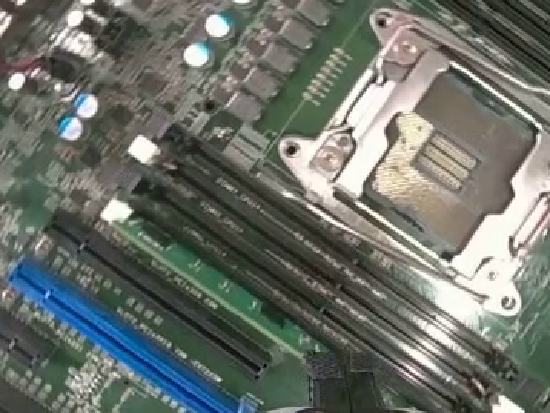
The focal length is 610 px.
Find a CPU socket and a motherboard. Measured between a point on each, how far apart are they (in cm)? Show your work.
CPU socket: pixel (447, 158), depth ≈ 21.5 cm
Motherboard: pixel (341, 111), depth ≈ 21.4 cm
Gap across the image ≈ 4.1 cm
Depth gap = 21.5 - 21.4 = 0.1 cm
Total distance = sqrt(gap across the image^2 + depth gap^2) = sqrt(4.1^2 + 0.1^2) = 4.1 cm
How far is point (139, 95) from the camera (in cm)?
21.5
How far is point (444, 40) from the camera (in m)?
0.212
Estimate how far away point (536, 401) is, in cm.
21.7
